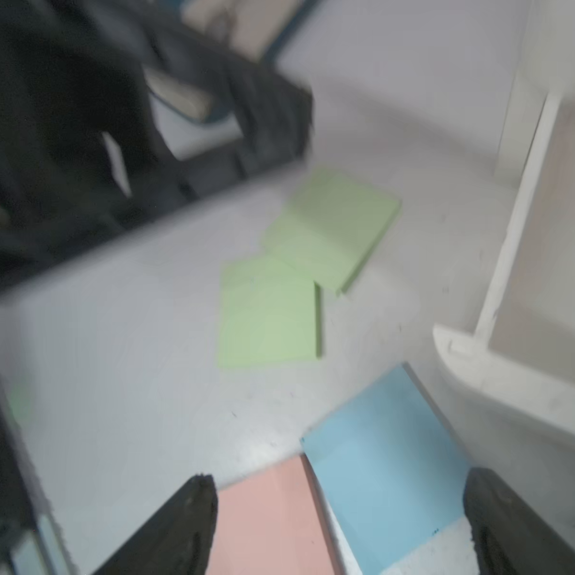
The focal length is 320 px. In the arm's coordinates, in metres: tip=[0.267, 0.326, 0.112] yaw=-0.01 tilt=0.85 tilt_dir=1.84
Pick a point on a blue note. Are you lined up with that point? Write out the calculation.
Blue note: pixel (384, 449)
Spot straight below the gripper: (369, 450)
Gap right in the picture ≈ 0.009 m
Gap up in the picture ≈ 0.001 m
Picture right, in the arm's axes = (cos(yaw), sin(yaw)) = (cos(-0.01), sin(-0.01)) = (1.000, -0.010)
Picture up, in the arm's axes = (-sin(yaw), cos(yaw)) = (0.010, 1.000)
Move = gap right × picture right + gap up × picture up = 0.009 × (1.000, -0.010) + 0.001 × (0.010, 1.000) = (0.009, 0.001) m
Goal = tip + move = (0.267, 0.326) + (0.009, 0.001) = (0.276, 0.327) m
Length of the move = √(0.009² + 0.001²) = 0.009 m
Lined up (within 0.02 m)? 0.009 < 0.02, so yes
